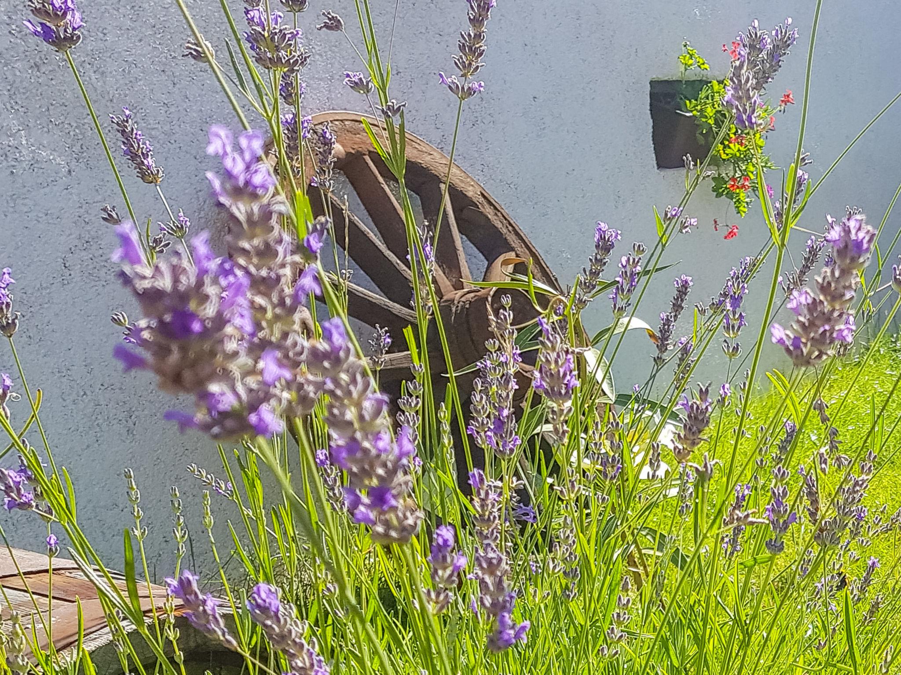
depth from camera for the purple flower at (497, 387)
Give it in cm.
Estimated at 53.4cm.
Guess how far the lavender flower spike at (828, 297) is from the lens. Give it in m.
0.400m, roughly.
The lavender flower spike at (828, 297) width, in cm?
Approximately 1.8cm.
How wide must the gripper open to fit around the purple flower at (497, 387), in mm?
19mm or so.
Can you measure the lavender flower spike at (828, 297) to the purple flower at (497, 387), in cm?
Somewhere around 17.1cm.
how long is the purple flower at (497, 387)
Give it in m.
I'd guess 0.070m.
